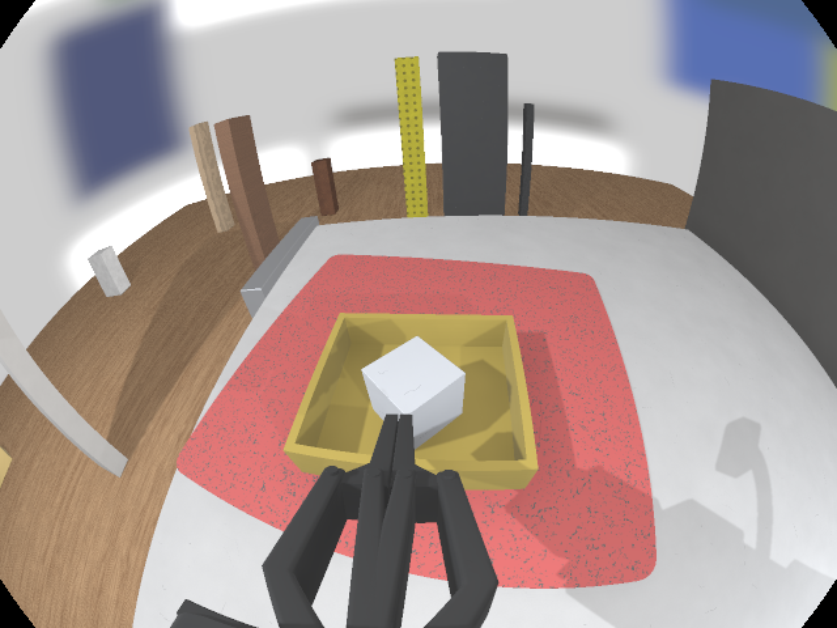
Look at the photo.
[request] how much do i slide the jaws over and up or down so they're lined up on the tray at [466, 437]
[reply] 1.7 in to the right and 1.2 in down should do it.
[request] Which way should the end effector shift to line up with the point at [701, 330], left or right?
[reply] Right, that's it.
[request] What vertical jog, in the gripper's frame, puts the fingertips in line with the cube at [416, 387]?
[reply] 0.5 in up in the tool frame.
